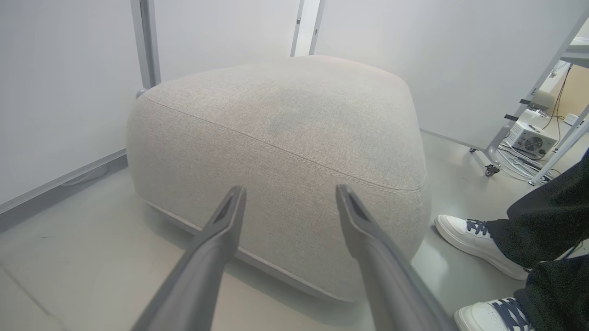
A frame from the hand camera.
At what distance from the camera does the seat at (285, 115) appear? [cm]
35.8 cm
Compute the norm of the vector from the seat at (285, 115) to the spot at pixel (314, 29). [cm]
126.2 cm
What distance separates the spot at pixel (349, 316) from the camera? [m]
0.450 m
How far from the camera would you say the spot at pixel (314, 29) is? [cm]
138.0 cm
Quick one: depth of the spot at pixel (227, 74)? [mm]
484 mm
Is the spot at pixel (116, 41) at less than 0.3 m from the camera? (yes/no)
no
